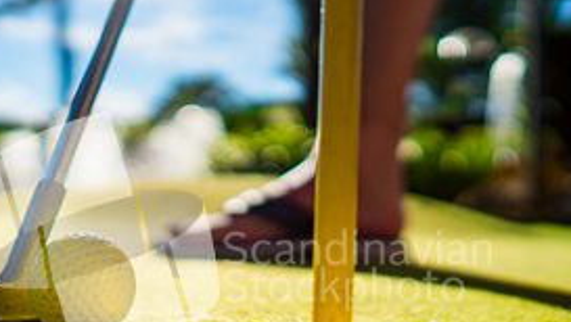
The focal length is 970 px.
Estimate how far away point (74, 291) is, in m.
0.334
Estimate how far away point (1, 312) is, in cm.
35.8
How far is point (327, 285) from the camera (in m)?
0.261
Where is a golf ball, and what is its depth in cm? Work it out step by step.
Location: (82, 285)
Opposite edges: (28, 283), (134, 287)
Size in pixels = sqrt((134 - 28)^2 + (287 - 283)^2) = 106 px
Physical size: about 3.8 cm
Distance = focal length * physical size / size in pixels = 970 * 3.8 / 106 = 34.8 cm
